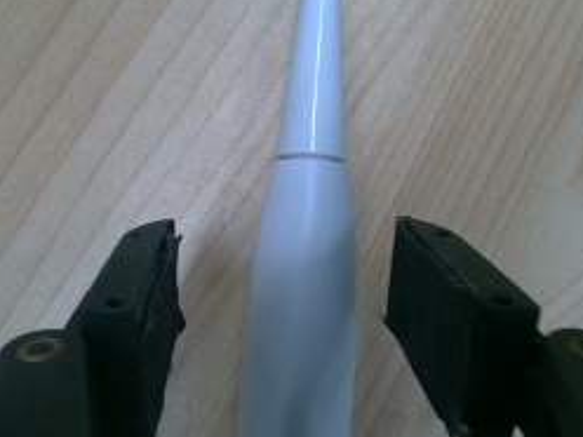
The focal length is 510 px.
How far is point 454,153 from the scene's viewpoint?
0.432 feet

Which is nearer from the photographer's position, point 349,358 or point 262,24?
point 349,358

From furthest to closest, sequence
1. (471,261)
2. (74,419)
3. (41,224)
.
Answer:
1. (41,224)
2. (471,261)
3. (74,419)

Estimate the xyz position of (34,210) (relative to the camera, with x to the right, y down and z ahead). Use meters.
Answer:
(-0.066, -0.002, 0.125)

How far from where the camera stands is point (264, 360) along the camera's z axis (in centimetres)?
11.1

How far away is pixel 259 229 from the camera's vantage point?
4.78 inches

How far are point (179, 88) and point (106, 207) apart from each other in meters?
0.036

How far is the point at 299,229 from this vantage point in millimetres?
97

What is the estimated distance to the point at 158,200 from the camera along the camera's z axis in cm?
12.7

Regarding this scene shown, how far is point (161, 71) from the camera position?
5.06 inches

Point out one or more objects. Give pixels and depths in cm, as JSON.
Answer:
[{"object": "handle", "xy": [299, 301], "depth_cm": 9.5}]

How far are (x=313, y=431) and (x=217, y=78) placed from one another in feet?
0.281

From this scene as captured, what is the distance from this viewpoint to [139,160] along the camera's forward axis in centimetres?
12.7

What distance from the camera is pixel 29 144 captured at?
126mm

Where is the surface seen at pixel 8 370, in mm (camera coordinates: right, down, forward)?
(-35, 19, 59)

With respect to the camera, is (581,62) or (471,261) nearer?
(471,261)

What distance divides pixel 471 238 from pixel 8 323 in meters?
0.119

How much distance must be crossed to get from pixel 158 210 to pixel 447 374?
78 mm
